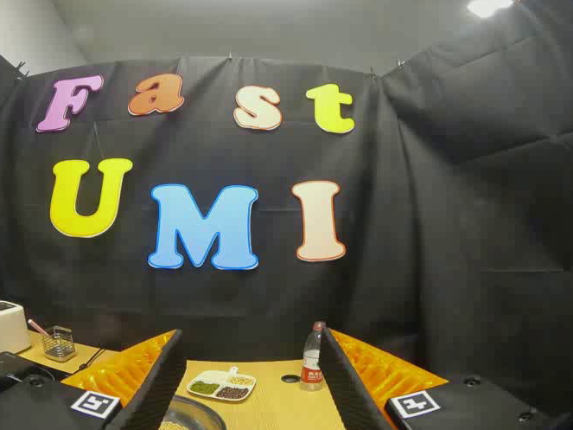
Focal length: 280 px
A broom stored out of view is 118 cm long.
(1) Compute the norm of the vector from the divided snack dish at pixel (x=221, y=385) to point (x=168, y=107). Use a full sentence.
Solution: Point (x=168, y=107) lies at a distance from the divided snack dish at pixel (x=221, y=385) of about 113.0cm.
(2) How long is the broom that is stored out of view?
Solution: The broom is 118 cm long.
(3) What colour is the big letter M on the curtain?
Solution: The letter M is blue.
(4) How far into the scene is the bottle at pixel (x=311, y=358), counting from the camera? Use a full sentence.
Solution: Measured from the camera, the bottle at pixel (x=311, y=358) is 60.9cm away.
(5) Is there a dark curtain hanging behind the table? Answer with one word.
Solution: Yes
(6) Which is nearest the camera out of the divided snack dish at pixel (x=221, y=385) and point (x=166, y=135)? Use a full sentence.
Solution: Comparing the divided snack dish at pixel (x=221, y=385) with point (x=166, y=135), the nearer to the camera is the divided snack dish at pixel (x=221, y=385).
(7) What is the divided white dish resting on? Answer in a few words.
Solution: On the wooden table
